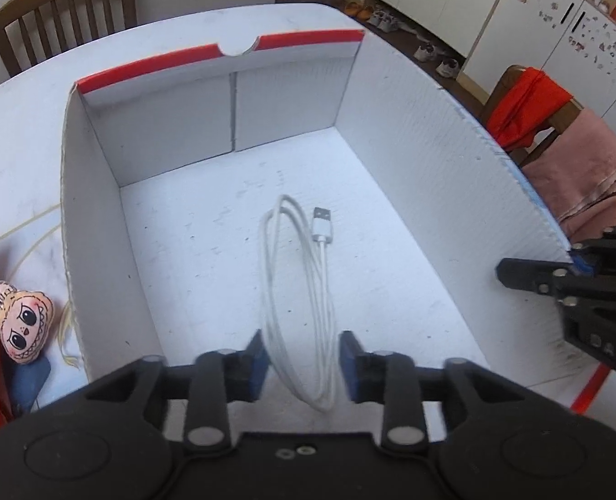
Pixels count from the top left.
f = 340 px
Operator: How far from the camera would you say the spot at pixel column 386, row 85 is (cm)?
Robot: 21.5 centimeters.
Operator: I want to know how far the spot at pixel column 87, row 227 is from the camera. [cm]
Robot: 12.5 centimeters.
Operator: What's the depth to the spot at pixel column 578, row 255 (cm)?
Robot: 13.2 centimeters.
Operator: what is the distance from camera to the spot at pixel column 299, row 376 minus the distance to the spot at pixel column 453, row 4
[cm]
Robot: -124.4 centimeters.
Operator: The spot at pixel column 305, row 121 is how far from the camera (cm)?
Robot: 26.7 centimeters.
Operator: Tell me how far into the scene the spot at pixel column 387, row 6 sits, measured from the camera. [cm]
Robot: 190.6 centimeters.
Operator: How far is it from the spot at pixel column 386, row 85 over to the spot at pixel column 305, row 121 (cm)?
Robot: 7.8 centimeters.
